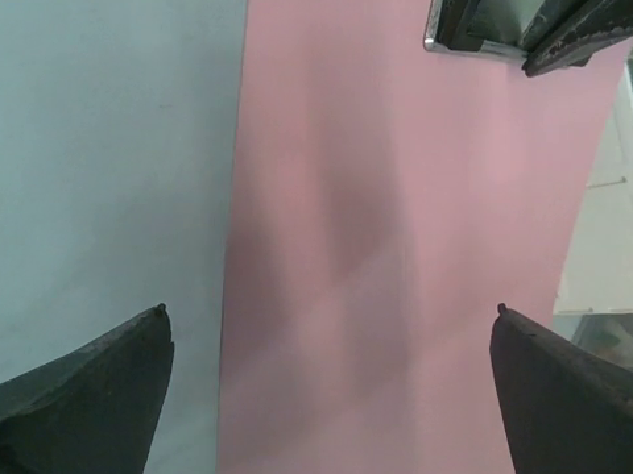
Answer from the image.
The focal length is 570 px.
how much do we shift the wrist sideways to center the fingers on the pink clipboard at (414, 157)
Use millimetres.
Right by 26 mm
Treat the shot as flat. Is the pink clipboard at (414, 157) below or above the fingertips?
Above
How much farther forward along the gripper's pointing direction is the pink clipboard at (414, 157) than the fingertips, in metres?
0.051 m
